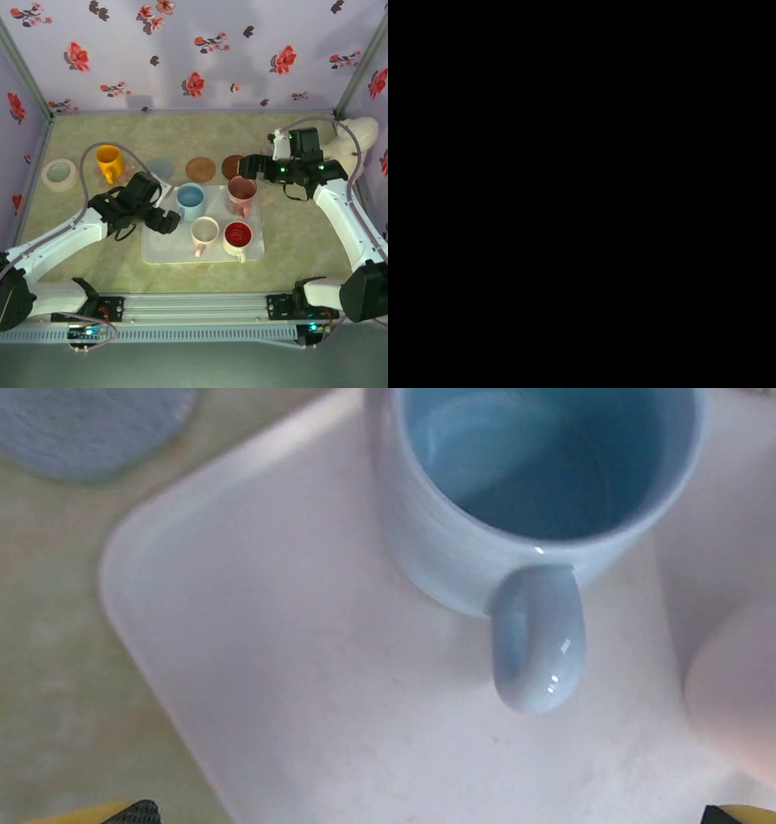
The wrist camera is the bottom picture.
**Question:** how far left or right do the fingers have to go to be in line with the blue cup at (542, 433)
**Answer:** right: 5 centimeters

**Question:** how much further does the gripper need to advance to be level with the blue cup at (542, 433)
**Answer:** 18 centimeters

